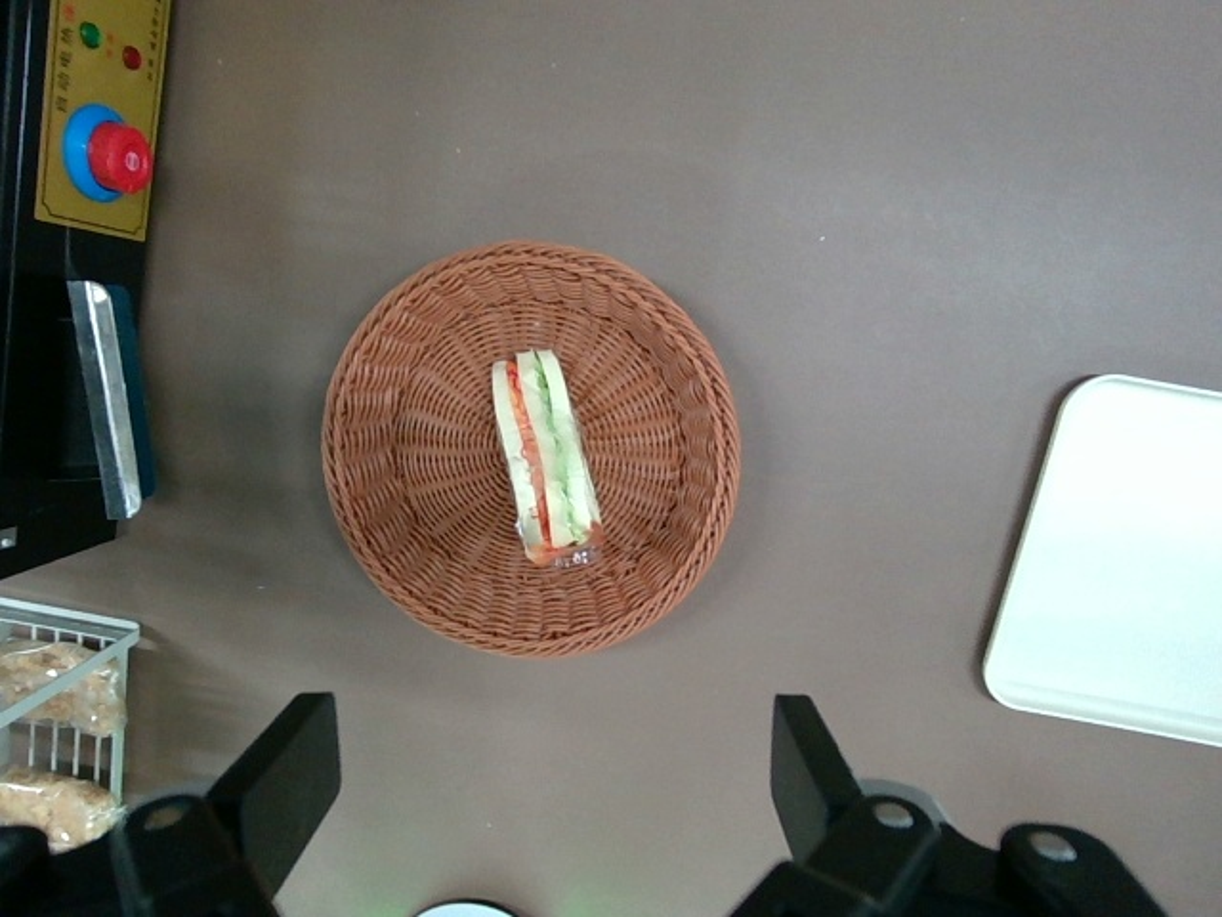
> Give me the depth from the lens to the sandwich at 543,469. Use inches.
18.5 inches, roughly.
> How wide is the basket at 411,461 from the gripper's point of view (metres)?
Maybe 0.292 metres.
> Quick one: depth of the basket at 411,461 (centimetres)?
Looks like 56.5 centimetres.
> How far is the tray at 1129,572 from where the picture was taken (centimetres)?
Looks like 55.5 centimetres.
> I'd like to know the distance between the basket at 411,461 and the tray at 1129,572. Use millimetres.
That's roughly 550 millimetres.
